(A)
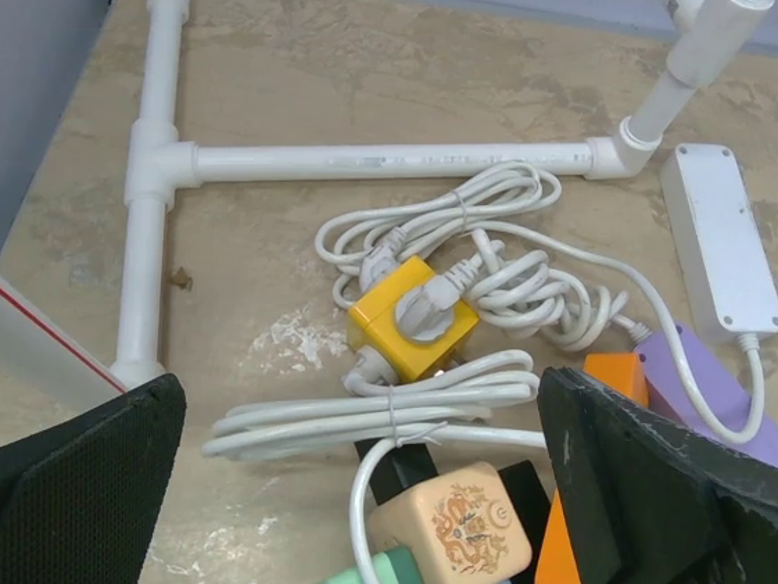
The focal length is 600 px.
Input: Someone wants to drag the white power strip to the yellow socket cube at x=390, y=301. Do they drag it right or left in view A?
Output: left
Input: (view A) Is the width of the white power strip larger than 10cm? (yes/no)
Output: no
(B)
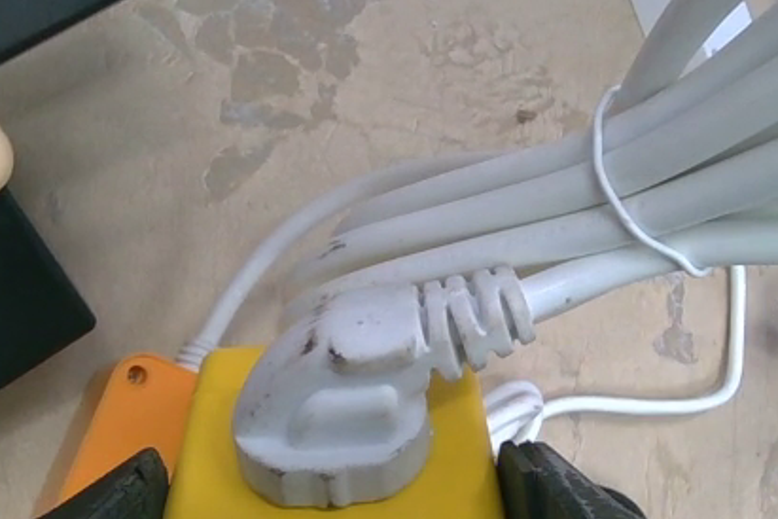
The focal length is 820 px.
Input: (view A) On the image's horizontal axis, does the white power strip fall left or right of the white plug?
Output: right
